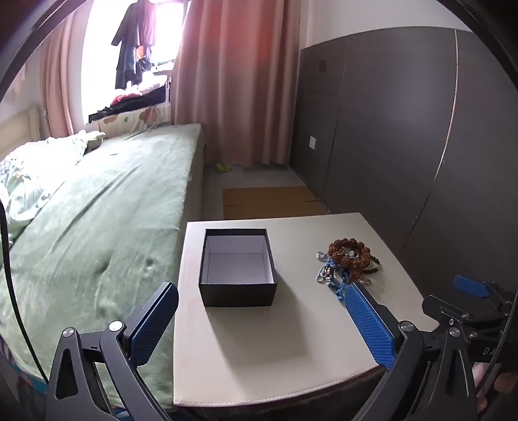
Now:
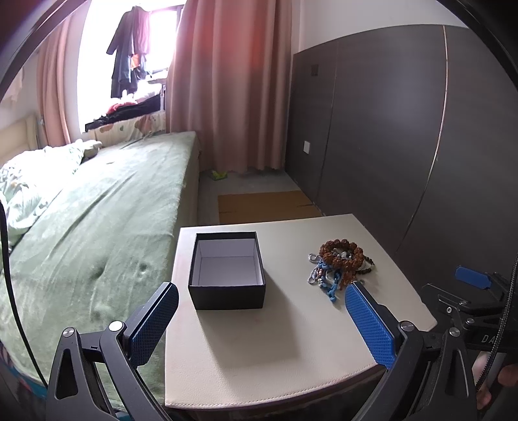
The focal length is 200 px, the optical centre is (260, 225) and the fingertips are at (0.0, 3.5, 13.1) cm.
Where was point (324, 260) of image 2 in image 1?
[333, 259]
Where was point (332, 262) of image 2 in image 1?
[341, 261]
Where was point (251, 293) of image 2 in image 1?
[261, 292]
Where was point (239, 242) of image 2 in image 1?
[249, 238]
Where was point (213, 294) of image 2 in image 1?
[223, 291]
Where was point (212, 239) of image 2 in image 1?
[222, 235]
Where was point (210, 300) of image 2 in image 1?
[220, 297]
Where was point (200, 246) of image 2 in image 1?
[209, 241]
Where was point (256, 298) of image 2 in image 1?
[266, 296]
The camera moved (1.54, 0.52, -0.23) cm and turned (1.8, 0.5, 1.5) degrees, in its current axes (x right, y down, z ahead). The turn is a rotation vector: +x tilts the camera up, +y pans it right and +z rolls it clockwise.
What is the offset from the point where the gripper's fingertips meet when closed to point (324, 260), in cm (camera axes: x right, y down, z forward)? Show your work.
In image 1: (333, 259)
Lens distortion: small
Corrected for the turn = (333, 259) rotated by (-1.8, -0.5, -1.5) degrees = (332, 263)
Disparity in x = 332 - 324 = 8 px, too small to triangulate
Depth ≈ 32.3 cm
Right of the camera ≈ 10.8 cm
Down from the camera ≈ 5.9 cm
From the fingertips = (right, down, depth) - fingertips = (10.8, 5.9, 32.3) - (0.0, 3.5, 13.1) = (10.8, 2.4, 19.2) cm
Between the fingers? no
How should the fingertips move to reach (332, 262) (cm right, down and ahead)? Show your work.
In image 1: (341, 261)
Lens distortion: small
Corrected for the turn = (341, 261) rotated by (-1.8, -0.5, -1.5) degrees = (340, 265)
Disparity in x = 340 - 332 = 8 px, too small to triangulate
Depth ≈ 31.5 cm
Right of the camera ≈ 12.0 cm
Down from the camera ≈ 6.2 cm
From the fingertips = (right, down, depth) - fingertips = (12.0, 6.2, 31.5) - (0.0, 3.5, 13.1) = (12.0, 2.7, 18.4) cm
Between the fingers? no
